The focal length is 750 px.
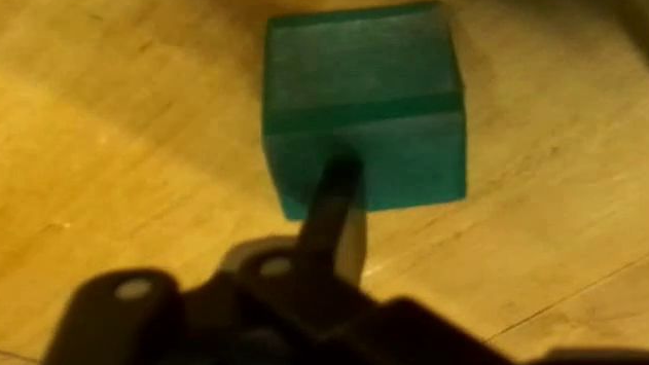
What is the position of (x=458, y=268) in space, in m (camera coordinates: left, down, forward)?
(-0.042, 0.027, 0.235)

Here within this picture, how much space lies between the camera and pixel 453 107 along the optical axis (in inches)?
5.56

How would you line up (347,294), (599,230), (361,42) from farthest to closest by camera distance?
1. (599,230)
2. (361,42)
3. (347,294)

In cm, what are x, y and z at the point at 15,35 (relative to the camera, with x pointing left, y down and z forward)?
(6.4, -3.1, 17.0)

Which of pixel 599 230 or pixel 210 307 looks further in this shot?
pixel 599 230

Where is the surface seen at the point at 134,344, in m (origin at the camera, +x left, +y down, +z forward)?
(0.023, 0.020, 0.098)

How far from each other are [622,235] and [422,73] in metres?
0.114

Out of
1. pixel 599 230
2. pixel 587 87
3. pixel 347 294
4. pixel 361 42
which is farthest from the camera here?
pixel 599 230

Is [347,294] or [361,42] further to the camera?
[361,42]

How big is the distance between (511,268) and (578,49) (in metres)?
0.087

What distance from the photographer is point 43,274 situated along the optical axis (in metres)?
0.230

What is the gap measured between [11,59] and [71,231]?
2.29 inches

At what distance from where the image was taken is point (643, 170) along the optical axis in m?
0.205

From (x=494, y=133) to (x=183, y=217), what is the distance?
8.7 centimetres

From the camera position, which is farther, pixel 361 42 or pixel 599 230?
pixel 599 230

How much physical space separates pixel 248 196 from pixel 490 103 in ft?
0.228

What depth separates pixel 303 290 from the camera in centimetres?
10.8

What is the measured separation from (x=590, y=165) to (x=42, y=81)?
0.140m

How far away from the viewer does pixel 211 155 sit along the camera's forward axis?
19.7 centimetres

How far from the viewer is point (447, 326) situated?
91 mm

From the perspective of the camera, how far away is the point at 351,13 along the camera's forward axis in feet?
0.536

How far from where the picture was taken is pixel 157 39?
0.170m

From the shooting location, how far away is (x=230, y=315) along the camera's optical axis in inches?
4.49
